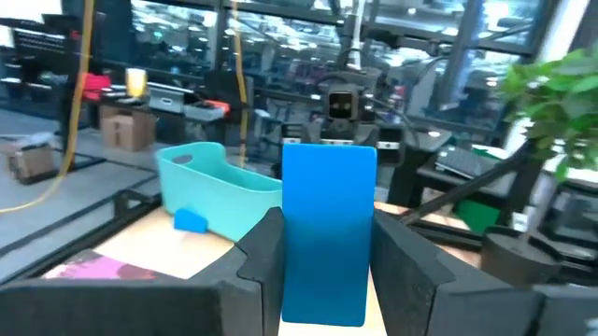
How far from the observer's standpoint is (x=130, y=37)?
3480 mm

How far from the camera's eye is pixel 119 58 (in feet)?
11.676

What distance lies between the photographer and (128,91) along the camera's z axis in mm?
2083

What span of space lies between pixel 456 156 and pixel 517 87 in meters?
0.648

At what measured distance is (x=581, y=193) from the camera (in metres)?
2.568

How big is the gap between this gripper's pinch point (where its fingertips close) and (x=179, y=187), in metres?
0.507

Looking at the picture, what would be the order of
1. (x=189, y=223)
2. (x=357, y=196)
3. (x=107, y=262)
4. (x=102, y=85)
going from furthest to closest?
1. (x=102, y=85)
2. (x=189, y=223)
3. (x=107, y=262)
4. (x=357, y=196)

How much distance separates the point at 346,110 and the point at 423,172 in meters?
0.644

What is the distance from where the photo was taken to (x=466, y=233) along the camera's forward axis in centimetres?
69.5

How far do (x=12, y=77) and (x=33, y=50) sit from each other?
0.269 meters

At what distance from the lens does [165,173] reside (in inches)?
22.25

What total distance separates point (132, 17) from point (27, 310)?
4261mm

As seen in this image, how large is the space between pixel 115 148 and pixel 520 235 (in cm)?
364.3

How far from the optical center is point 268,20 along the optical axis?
327.8 cm

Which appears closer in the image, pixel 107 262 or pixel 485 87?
pixel 107 262

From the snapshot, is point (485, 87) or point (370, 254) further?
point (485, 87)

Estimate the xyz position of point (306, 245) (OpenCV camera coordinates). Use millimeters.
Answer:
(1, 24, 98)

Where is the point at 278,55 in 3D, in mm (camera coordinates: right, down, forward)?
(-255, -1294, 3369)

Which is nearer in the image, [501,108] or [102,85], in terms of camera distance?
[102,85]

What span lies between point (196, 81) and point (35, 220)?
2.154m

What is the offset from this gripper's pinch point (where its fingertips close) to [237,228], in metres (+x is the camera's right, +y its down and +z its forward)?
(-0.122, 0.080, 0.418)

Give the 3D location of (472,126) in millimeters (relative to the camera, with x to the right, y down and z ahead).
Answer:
(1824, -480, 3212)

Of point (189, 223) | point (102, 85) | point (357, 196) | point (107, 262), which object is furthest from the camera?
point (102, 85)

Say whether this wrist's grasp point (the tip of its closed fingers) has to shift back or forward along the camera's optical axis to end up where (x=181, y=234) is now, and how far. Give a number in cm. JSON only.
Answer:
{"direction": "forward", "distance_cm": 43.0}

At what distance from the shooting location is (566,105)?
0.408 meters

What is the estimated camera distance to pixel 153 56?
137.88 inches

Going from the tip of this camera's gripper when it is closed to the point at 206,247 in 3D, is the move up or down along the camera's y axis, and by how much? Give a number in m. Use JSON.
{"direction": "down", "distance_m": 0.112}
